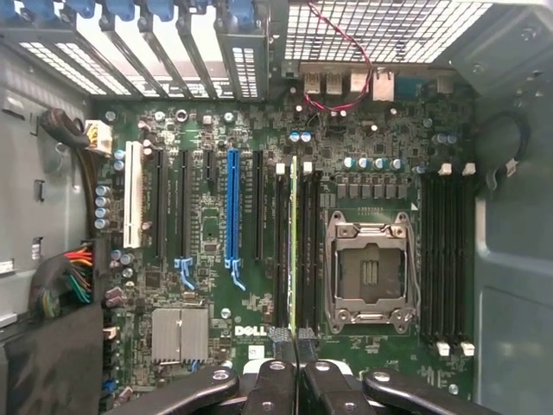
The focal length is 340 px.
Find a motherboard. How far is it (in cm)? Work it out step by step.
Position in the image: (252, 218)
Endpoints: (111, 242), (461, 242)
Size in pixels = 461 − 111 = 350 px
Actual size ≈ 29.9 cm
Depth = focal length × actual size / size in pixels = 340 × 29.9 / 350 = 29.0 cm
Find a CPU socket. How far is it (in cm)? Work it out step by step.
Position in the image: (369, 290)
Endpoints: (369, 223), (369, 323)
Size in pixels = 323 − 223 = 100 px
Actual size ≈ 8.5 cm
Depth = focal length × actual size / size in pixels = 340 × 8.5 / 100 = 28.9 cm
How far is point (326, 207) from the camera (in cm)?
29.3
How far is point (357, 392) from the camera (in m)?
0.08
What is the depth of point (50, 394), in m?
0.20
